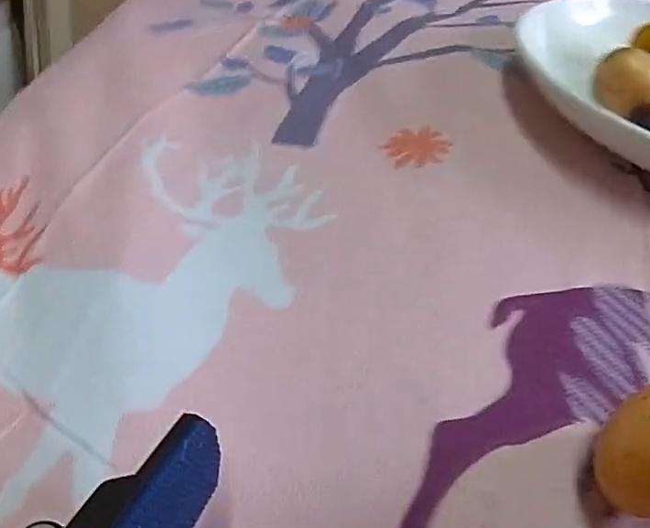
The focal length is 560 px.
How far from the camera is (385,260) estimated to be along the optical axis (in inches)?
8.33

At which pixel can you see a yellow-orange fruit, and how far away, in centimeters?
(648, 448), 11.3 centimeters

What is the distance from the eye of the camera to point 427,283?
0.201m

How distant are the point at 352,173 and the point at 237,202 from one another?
54mm

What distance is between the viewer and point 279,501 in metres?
0.146

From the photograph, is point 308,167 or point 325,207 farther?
point 308,167

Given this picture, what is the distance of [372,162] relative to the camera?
26.0 centimetres

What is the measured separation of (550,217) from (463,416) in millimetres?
103

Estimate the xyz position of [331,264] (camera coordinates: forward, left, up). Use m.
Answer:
(0.213, -0.003, 0.000)

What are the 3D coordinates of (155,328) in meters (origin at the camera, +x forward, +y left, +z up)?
(0.193, 0.061, -0.022)

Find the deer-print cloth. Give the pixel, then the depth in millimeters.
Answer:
(181, 284), 209 millimeters

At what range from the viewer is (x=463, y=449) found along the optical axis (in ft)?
0.497

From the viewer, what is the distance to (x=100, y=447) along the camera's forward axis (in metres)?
0.158

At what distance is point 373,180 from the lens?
0.249 metres

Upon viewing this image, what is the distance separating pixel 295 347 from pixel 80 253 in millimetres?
104

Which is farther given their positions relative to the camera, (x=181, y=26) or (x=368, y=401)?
(x=181, y=26)

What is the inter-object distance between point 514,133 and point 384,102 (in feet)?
0.244

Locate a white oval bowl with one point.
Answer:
(547, 50)

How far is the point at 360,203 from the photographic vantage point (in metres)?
0.238

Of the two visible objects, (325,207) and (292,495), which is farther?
(325,207)
